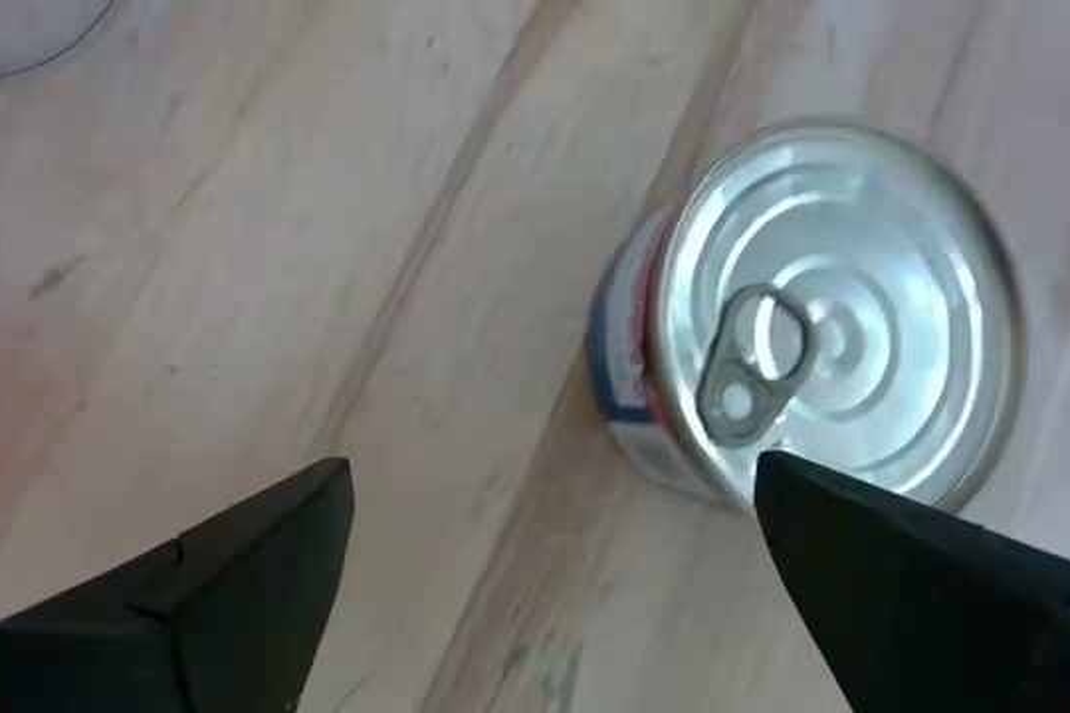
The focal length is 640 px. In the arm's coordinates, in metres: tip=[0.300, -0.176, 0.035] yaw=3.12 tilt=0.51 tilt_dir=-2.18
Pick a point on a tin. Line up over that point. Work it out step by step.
Tin: pixel (825, 298)
Where the gripper would land: (483, 458)
Gap right in the image ≈ 0.057 m
Gap up in the image ≈ 0.033 m
Image right, in the arm's axes = (cos(yaw), sin(yaw)) = (cos(3.12), sin(3.12)) = (-1.000, 0.022)
Image up, in the arm's axes = (-sin(yaw), cos(yaw)) = (-0.022, -1.000)
Move = gap right * image right + gap up * image up = 0.057 * (-1.000, 0.022) + 0.033 * (-0.022, -1.000) = (-0.058, -0.032) m
Goal = tip + move = (0.300, -0.176) + (-0.058, -0.032) = (0.242, -0.208) m
Distance to move = sqrt((-0.058)^2 + (-0.032)^2) = 0.066 m
Lined up to begin with (within 0.02 m)? 0.066 >= 0.02, so no
